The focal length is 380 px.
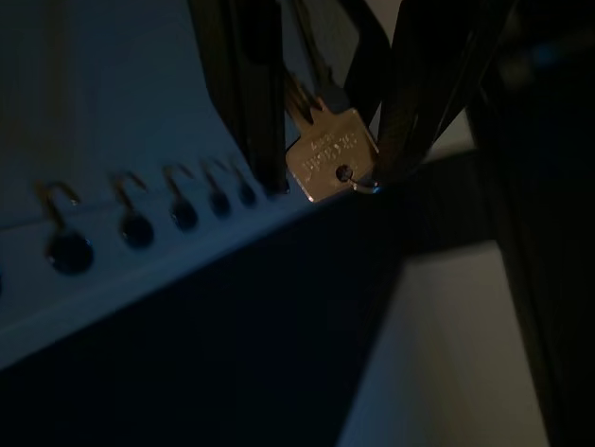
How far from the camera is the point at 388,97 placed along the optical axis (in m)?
0.090

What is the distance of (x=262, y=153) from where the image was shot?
0.294ft

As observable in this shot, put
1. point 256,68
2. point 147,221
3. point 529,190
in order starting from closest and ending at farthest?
point 256,68
point 147,221
point 529,190

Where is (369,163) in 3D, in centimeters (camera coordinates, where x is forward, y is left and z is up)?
(10.5, -2.0, 1.7)

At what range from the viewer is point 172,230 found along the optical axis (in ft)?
0.986

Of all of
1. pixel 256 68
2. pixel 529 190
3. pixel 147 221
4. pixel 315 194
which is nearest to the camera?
pixel 256 68

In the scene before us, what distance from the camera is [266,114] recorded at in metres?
0.081

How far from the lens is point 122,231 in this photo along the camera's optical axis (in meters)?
0.257

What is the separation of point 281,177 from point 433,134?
3.8 centimetres

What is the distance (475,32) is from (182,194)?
0.279m

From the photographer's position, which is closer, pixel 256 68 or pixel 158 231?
pixel 256 68

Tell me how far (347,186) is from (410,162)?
0.019 m

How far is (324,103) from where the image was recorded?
0.336ft

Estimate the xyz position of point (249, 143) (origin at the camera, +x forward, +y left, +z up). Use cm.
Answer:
(8.8, 1.1, 1.8)

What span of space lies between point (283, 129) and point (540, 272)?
3.075 ft

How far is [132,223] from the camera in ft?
0.875

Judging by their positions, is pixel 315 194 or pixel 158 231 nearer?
pixel 315 194

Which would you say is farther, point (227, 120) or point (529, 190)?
point (529, 190)

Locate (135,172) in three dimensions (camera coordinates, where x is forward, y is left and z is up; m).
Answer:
(0.274, 0.118, 0.037)

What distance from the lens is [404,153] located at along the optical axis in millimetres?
93

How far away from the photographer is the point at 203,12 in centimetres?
6.7

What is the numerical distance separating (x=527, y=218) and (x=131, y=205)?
847 mm
